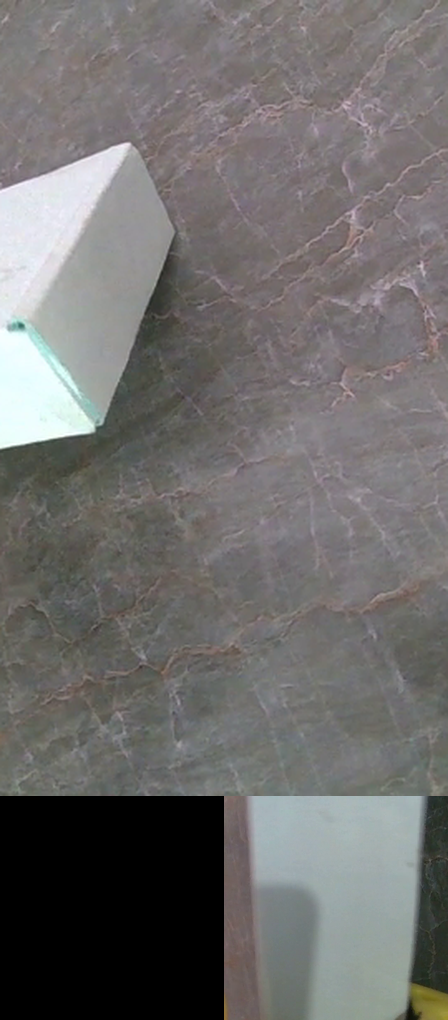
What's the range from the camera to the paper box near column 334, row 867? It's roughly 6.4cm from the lens.
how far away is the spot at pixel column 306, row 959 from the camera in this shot Around 6.8cm.
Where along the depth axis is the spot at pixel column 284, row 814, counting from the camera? It's roughly 6.0cm from the lens.
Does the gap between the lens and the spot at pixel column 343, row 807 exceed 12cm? no
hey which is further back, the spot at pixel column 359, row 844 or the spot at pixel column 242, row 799 The spot at pixel column 242, row 799 is further.
